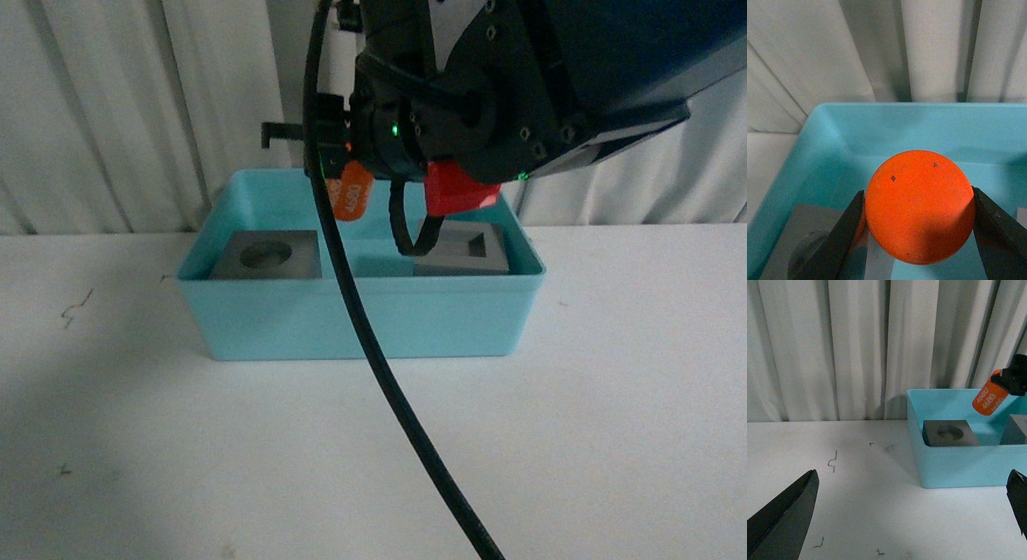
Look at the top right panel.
the orange cylinder at (x=919, y=206) physical width: 4.3 cm
